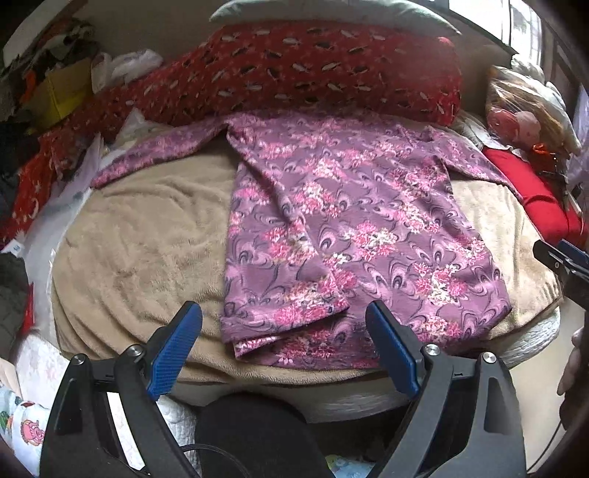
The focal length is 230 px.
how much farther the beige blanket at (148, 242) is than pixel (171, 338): 186 millimeters
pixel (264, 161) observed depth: 342 millimeters
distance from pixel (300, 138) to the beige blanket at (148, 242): 314 millimeters
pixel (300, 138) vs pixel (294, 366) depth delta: 206 millimeters
